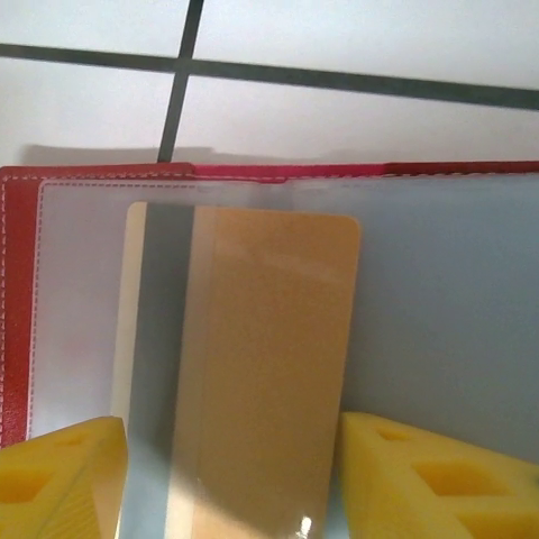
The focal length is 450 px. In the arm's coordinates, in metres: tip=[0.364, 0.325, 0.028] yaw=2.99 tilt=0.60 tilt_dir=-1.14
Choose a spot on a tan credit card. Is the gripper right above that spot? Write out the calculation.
Tan credit card: pixel (266, 359)
Where the gripper would land: (233, 435)
Error right in the image ≈ 0.008 m
Error up in the image ≈ 0.016 m
Image right, in the arm's axes = (cos(yaw), sin(yaw)) = (cos(2.99), sin(2.99)) = (-0.989, 0.151)
Image up, in the arm's axes = (-sin(yaw), cos(yaw)) = (-0.151, -0.989)
Move = error right * image right + error up * image up = 0.008 * (-0.989, 0.151) + 0.016 * (-0.151, -0.989) = (-0.010, -0.015) m
Target = tip + move = (0.364, 0.325) + (-0.010, -0.015) = (0.354, 0.310) m
Distance to move = sqrt((-0.010)^2 + (-0.015)^2) = 0.018 m
Lined up (within 0.02 m)? 0.018 < 0.02, so yes
